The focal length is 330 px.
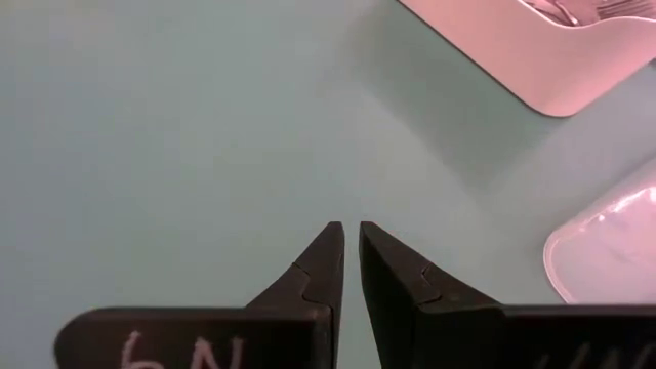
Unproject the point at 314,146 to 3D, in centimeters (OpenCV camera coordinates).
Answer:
(-0.8, -2.3, 21.0)

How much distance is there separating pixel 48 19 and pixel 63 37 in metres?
0.02

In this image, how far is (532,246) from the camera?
0.19 m

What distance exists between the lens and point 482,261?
18.1 centimetres

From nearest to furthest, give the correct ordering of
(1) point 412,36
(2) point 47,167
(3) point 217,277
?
(3) point 217,277
(2) point 47,167
(1) point 412,36

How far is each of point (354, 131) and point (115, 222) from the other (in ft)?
0.49

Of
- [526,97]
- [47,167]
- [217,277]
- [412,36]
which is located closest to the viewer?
[217,277]

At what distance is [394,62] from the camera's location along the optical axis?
24.3cm

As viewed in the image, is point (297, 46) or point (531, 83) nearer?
point (531, 83)

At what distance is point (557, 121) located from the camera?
0.734 ft

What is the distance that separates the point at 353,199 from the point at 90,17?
246 millimetres

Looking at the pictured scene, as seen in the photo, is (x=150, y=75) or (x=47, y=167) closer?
(x=47, y=167)

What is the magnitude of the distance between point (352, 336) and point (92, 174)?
0.17 meters

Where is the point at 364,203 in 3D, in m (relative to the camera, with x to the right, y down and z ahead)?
(0.022, 0.012, 0.194)

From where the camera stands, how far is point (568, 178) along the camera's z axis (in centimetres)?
20.5

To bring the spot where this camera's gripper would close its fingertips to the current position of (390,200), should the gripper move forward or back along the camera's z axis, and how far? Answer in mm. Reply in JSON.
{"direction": "forward", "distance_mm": 86}

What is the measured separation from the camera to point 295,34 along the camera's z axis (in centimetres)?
25.2

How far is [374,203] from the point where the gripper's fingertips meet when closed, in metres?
0.09

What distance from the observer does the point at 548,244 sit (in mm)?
185

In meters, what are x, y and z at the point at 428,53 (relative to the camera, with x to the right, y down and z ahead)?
(0.076, -0.096, 0.247)

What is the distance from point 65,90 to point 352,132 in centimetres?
19.5

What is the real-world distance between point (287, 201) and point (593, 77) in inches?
7.39

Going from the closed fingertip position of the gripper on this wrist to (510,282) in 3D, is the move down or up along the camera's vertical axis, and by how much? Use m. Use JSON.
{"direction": "down", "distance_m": 0.035}

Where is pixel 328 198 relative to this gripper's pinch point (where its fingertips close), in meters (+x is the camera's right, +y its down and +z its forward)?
(-0.009, -0.009, 0.086)

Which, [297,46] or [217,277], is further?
[297,46]

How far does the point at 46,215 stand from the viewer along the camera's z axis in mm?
185

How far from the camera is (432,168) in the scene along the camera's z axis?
0.674 feet
